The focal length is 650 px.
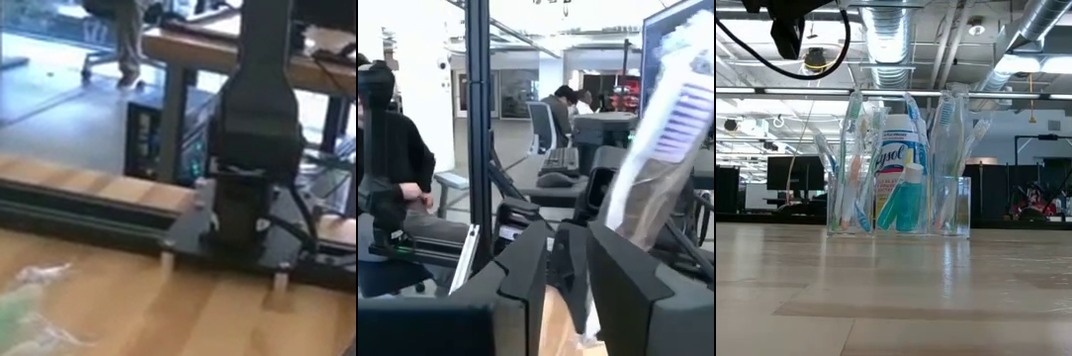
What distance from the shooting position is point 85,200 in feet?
2.339

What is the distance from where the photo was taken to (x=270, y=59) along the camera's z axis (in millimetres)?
567

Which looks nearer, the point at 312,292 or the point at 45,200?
the point at 312,292

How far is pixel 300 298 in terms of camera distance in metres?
0.582

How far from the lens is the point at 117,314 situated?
0.544 metres

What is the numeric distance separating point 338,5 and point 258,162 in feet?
0.874

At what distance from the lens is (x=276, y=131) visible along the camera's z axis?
1.871 feet

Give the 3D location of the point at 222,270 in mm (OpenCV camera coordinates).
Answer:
(42, 87, 623)

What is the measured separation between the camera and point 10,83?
14.863 ft

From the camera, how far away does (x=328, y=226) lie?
73.1 centimetres

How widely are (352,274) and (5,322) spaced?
0.421 metres

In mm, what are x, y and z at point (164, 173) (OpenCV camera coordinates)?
(-34, -11, 2085)

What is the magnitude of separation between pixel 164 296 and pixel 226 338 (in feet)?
0.262

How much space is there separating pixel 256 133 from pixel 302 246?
0.127 metres

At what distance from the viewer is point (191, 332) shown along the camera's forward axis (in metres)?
0.522

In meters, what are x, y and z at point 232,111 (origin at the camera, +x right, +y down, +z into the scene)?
(0.048, -0.057, 0.579)

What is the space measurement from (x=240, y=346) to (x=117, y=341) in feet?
0.300

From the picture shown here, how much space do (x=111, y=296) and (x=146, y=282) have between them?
39 mm

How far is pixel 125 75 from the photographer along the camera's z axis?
443.5 centimetres
